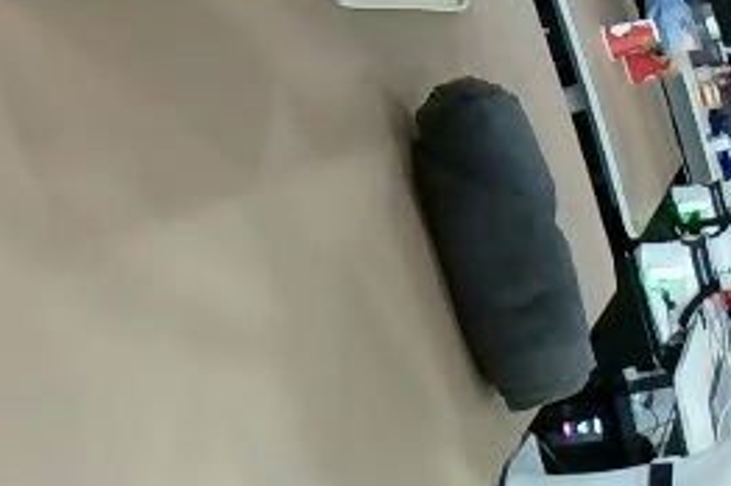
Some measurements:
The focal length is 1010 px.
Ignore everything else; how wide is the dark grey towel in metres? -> 0.076 m
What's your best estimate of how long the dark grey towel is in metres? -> 0.209 m
